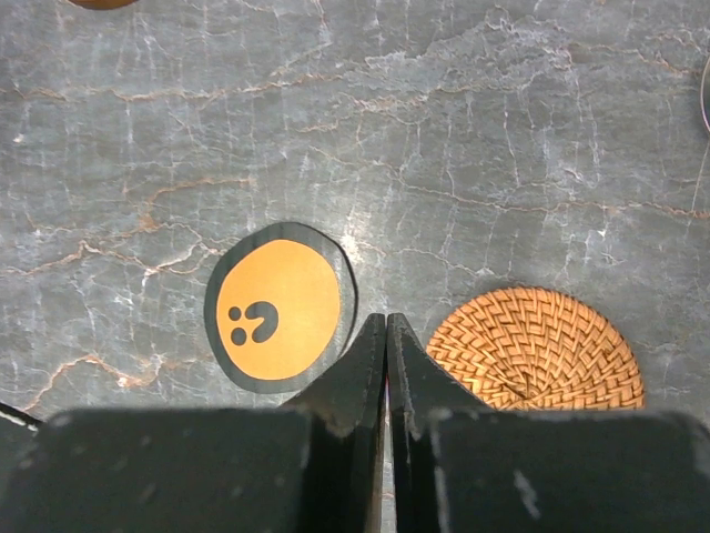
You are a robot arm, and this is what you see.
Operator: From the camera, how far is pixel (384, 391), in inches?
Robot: The camera is 3.5 inches from pixel (384, 391).
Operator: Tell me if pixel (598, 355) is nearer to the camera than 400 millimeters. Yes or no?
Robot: yes
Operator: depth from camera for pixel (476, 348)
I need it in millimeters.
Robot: Estimated at 218 millimeters.
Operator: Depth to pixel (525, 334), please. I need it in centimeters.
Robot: Somewhere near 21.0 centimeters.
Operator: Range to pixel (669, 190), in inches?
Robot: Roughly 7.7 inches.
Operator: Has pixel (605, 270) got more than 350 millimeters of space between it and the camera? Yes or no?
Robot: no
